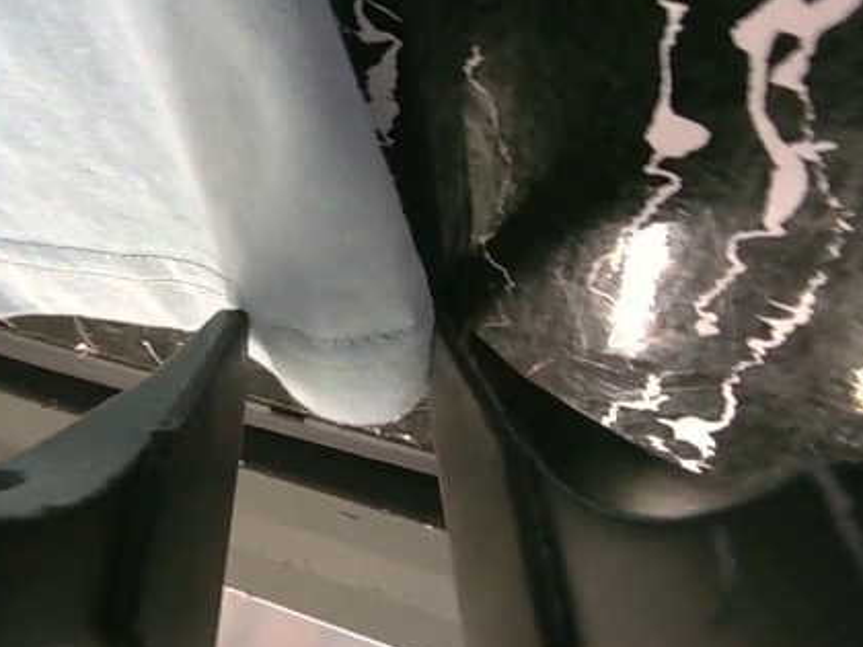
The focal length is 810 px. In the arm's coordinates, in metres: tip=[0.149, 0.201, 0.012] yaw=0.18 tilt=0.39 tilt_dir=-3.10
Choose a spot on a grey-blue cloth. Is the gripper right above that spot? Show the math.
Grey-blue cloth: pixel (15, 60)
Going straight down, the gripper lands at: (335, 327)
Error right in the image ≈ -0.053 m
Error up in the image ≈ 0.047 m
Image right, in the arm's axes = (cos(yaw), sin(yaw)) = (cos(0.18), sin(0.18)) = (0.984, 0.179)
Image up, in the arm's axes = (-sin(yaw), cos(yaw)) = (-0.179, 0.984)
Move = error right · image right + error up · image up = -0.053 · (0.984, 0.179) + 0.047 · (-0.179, 0.984) = (-0.061, 0.037) m
Target = tip + move = (0.149, 0.201) + (-0.061, 0.037) = (0.088, 0.238) m
Length of the move = √((-0.061)² + 0.037²) = 0.071 m
Lined up (within 0.02 m)? 0.071 ≥ 0.02, so no
